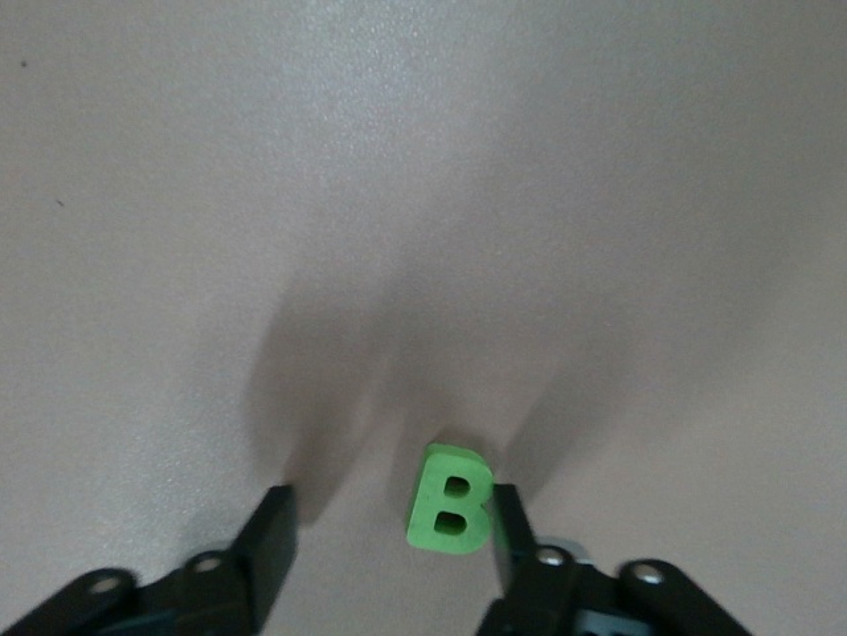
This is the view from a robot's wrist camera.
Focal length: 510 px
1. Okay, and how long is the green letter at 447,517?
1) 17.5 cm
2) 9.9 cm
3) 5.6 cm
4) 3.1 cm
4
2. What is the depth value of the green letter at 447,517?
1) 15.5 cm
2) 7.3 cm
1
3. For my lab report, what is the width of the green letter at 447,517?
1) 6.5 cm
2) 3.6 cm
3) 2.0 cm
3
